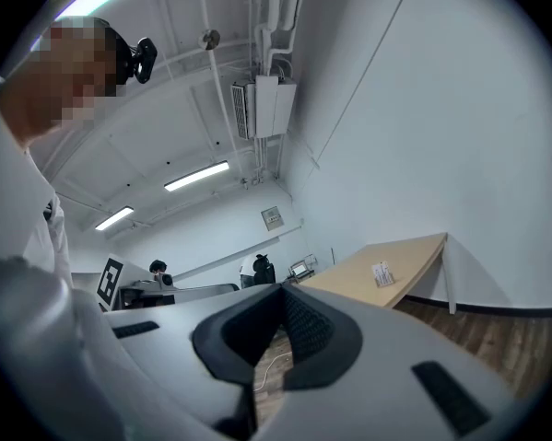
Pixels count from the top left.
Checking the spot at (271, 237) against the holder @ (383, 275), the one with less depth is the holder @ (383, 275).
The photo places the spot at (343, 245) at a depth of seven feet.
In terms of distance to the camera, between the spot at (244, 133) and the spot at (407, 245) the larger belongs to the spot at (244, 133).
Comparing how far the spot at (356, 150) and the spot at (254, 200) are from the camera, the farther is the spot at (254, 200).
